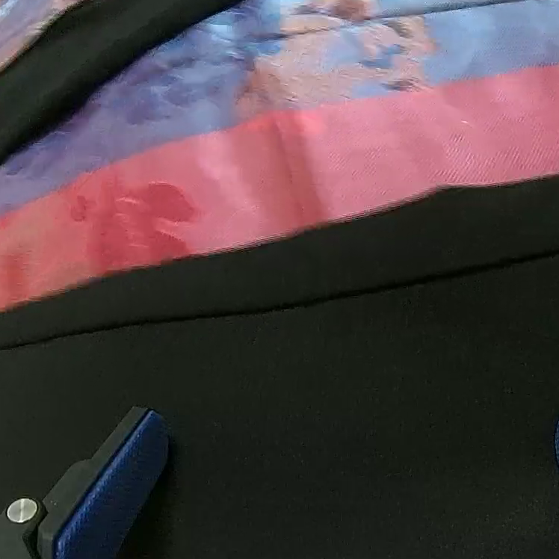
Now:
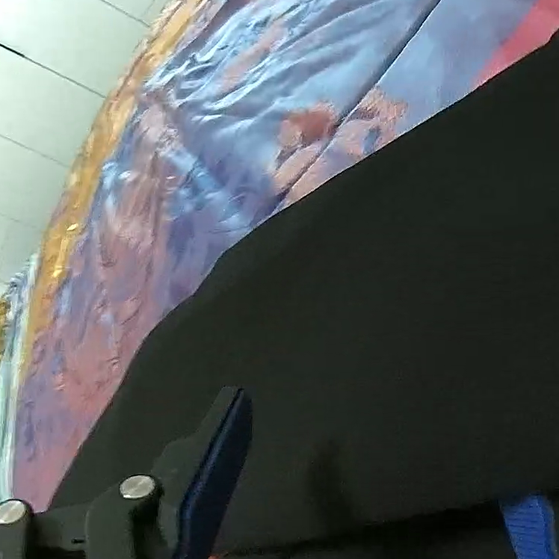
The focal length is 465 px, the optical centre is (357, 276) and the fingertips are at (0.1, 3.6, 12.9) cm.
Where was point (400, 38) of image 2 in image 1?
[468, 0]
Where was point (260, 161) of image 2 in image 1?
[280, 0]
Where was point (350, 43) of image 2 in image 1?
out of view
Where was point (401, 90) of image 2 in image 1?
[442, 35]
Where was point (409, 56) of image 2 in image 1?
[466, 17]
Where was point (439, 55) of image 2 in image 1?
[490, 35]
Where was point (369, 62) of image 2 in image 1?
out of view
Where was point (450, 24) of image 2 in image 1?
[515, 22]
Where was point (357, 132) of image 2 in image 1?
[383, 37]
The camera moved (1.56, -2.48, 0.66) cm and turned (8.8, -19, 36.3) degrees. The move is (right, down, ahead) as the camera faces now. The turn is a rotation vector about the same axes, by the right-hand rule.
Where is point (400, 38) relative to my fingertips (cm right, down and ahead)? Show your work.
Same point in image 1: (468, 0)
Lens distortion: too large to triangulate
Depth by eye ≈ 20.9 cm
Right of the camera ≈ 2.2 cm
Down from the camera ≈ -11.9 cm
Offset = (right, down, depth) − fingertips = (2.2, -11.9, 20.9) − (0.1, 3.6, 12.9) = (2.1, -15.5, 8.0) cm
Would the fingertips close on that exact spot? no
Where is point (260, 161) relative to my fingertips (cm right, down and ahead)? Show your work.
Same point in image 1: (280, 0)
Lens distortion: too large to triangulate
Depth by eye ≈ 26.9 cm
Right of the camera ≈ -5.8 cm
Down from the camera ≈ -6.9 cm
Offset = (right, down, depth) − fingertips = (-5.8, -6.9, 26.9) − (0.1, 3.6, 12.9) = (-5.9, -10.5, 14.0) cm
Would the fingertips close on that exact spot? no
